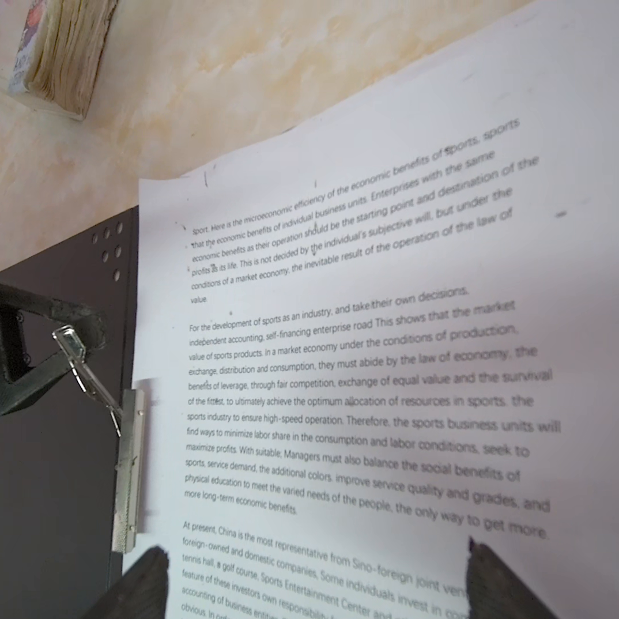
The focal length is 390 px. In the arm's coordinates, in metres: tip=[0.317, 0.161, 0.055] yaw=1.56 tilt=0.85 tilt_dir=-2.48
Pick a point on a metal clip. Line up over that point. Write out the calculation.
Metal clip: at (65, 335)
Where the gripper would land: (386, 526)
Offset right in the image ≈ -0.137 m
Offset up in the image ≈ 0.069 m
Image right, in the arm's axes = (cos(yaw), sin(yaw)) = (cos(1.56), sin(1.56)) = (0.011, 1.000)
Image up, in the arm's axes = (-sin(yaw), cos(yaw)) = (-1.000, 0.011)
Move = offset right * image right + offset up * image up = -0.137 * (0.011, 1.000) + 0.069 * (-1.000, 0.011) = (-0.071, -0.136) m
New position = tip + move = (0.317, 0.161) + (-0.071, -0.136) = (0.246, 0.025) m
Distance to move = sqrt((-0.071)^2 + (-0.136)^2) = 0.153 m
Already lined up (within 0.02 m)? 0.153 >= 0.02, so no
